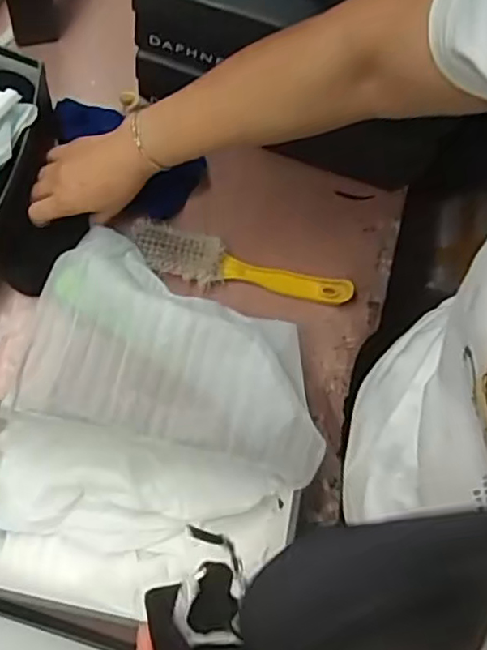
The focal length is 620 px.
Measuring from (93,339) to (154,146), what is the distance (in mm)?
175

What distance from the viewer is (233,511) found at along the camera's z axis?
581 millimetres

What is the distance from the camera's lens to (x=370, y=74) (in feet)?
1.369

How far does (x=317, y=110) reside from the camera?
0.450 m

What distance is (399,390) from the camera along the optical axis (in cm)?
47.2

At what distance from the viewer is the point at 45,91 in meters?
0.614

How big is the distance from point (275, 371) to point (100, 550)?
0.772 feet

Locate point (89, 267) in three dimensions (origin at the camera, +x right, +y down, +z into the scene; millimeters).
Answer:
(-143, -52, 540)

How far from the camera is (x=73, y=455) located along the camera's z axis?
1.863 feet

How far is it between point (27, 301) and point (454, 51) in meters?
0.447

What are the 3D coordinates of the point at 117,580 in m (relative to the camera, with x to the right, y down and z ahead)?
(-0.120, 0.235, 0.561)

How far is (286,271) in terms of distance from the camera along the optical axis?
662 millimetres

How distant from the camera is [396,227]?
2.293 ft

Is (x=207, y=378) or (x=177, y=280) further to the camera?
(x=177, y=280)

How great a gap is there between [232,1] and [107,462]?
41.5 centimetres

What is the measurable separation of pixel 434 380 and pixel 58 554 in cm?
37.2

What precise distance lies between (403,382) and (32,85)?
1.439ft

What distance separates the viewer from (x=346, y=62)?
418mm

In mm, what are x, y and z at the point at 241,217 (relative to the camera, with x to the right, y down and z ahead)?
(-8, -110, 637)
